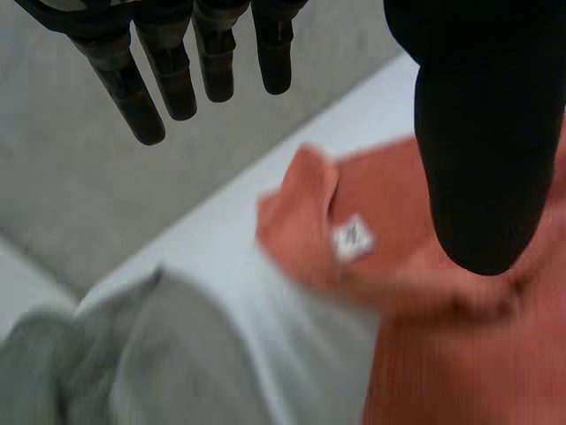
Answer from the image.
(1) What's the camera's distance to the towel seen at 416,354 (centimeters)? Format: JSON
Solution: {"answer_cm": 21.5}
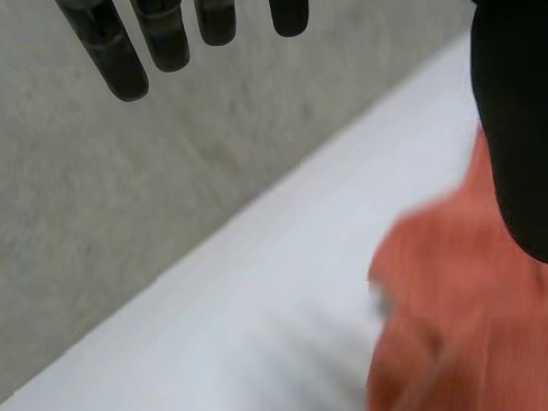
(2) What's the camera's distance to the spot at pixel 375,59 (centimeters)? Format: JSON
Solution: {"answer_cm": 82.6}
